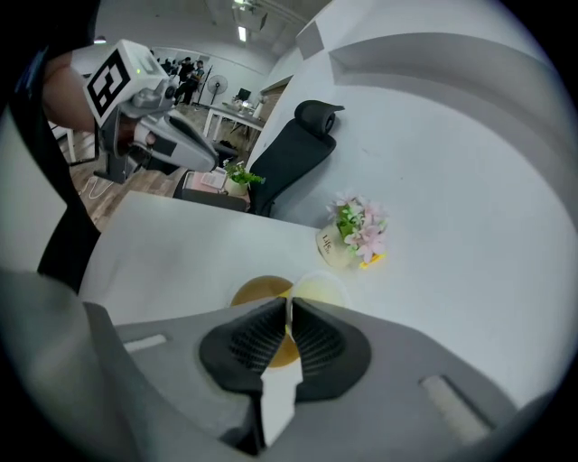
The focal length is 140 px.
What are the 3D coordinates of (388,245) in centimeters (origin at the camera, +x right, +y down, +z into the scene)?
(27.1, 4.2, 32.5)

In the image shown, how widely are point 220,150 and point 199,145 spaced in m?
0.816

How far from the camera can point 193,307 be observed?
0.505 feet

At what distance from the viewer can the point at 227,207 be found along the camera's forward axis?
1.491 feet

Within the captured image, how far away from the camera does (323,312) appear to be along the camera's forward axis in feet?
0.271

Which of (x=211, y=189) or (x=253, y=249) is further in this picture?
(x=211, y=189)

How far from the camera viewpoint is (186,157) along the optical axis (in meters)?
0.124

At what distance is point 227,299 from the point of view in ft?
0.614

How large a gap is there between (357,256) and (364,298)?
14.1 centimetres

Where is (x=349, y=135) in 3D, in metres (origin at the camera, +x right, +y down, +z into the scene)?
(0.253, -0.405, 0.487)

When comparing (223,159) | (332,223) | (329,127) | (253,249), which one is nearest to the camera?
(253,249)

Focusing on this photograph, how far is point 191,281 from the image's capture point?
0.174 meters

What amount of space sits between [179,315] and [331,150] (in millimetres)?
607

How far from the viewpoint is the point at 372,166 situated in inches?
15.42

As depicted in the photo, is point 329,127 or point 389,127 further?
point 329,127

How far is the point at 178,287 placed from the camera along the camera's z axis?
0.157 metres

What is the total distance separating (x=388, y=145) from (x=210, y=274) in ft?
1.927

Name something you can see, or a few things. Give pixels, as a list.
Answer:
- cup (318, 289)
